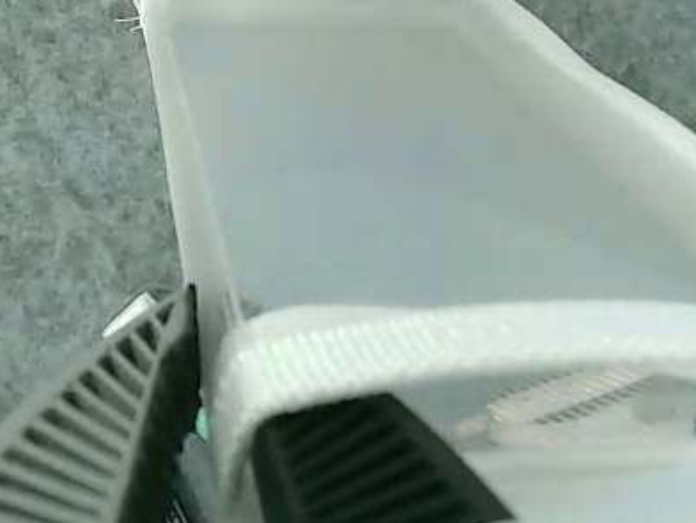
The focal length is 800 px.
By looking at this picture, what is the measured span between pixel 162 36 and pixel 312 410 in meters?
0.17

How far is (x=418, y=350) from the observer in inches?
4.29

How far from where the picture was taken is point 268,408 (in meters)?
0.10

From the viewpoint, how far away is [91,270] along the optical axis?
25.4 centimetres

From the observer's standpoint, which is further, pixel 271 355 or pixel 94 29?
pixel 94 29

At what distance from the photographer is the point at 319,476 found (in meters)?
0.09

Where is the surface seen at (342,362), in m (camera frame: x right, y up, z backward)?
(-0.001, -0.013, -0.105)

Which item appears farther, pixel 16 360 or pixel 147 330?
pixel 16 360

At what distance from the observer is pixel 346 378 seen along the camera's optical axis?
0.336 ft

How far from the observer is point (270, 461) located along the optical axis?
98mm

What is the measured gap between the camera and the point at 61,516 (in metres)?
0.08

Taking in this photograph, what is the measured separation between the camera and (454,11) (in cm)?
27.5

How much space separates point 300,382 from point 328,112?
153 mm

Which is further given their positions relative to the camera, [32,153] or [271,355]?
[32,153]

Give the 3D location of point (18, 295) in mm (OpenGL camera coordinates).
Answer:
(-105, -11, -250)

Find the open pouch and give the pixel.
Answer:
(431, 149)
